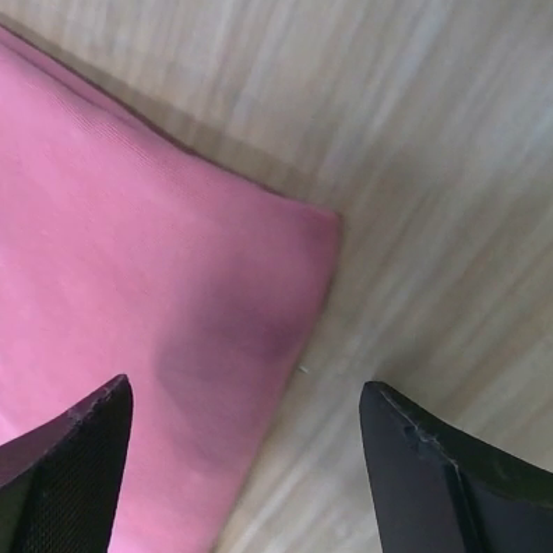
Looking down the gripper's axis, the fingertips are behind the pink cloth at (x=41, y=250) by 5.4 cm.
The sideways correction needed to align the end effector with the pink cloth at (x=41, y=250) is 7.0 cm to the left.
